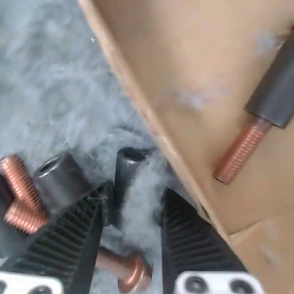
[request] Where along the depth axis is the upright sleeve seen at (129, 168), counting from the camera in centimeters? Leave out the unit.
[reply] 12.0
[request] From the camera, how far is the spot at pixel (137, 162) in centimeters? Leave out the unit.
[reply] 12.0
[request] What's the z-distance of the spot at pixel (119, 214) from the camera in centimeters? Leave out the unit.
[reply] 12.4
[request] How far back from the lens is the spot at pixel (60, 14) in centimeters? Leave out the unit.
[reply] 11.1
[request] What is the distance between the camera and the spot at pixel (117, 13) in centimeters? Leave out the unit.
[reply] 11.2
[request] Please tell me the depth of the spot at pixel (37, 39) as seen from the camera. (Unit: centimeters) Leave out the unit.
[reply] 11.3
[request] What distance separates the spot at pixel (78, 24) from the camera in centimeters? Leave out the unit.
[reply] 11.2
